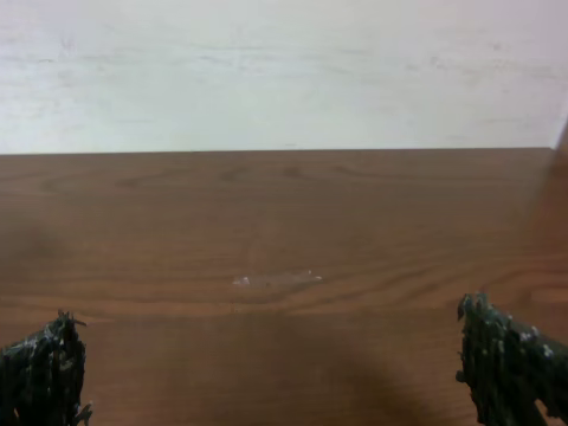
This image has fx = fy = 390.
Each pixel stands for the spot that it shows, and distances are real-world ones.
Measure the straight-line distance from the spot at pixel (65, 89) to the spot at pixel (115, 353). 422 mm
Need to know the nearer one: the spot at pixel (460, 109) or the spot at pixel (127, 91). the spot at pixel (127, 91)
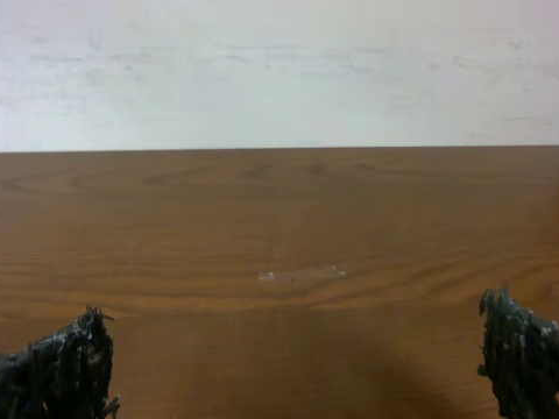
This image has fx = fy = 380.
Measure the straight-line distance from the spot at pixel (419, 306) to the spot at pixel (112, 92). 507 mm
Need to know the nearer one: the spot at pixel (210, 213) or the spot at pixel (112, 92). the spot at pixel (210, 213)
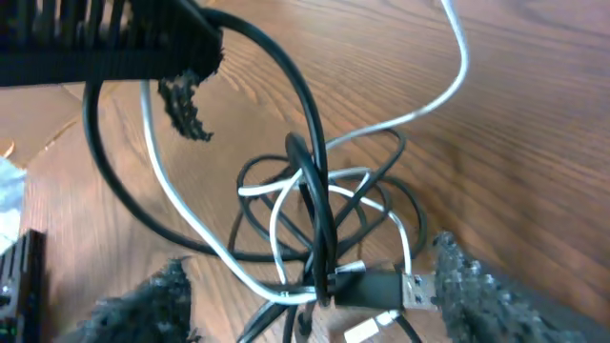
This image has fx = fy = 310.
Measure the straight-line distance from the spot at pixel (527, 129) to the spot at pixel (151, 284). 274 mm
Need to know the nearer one: the spot at pixel (371, 191) or the spot at pixel (151, 284). the spot at pixel (151, 284)
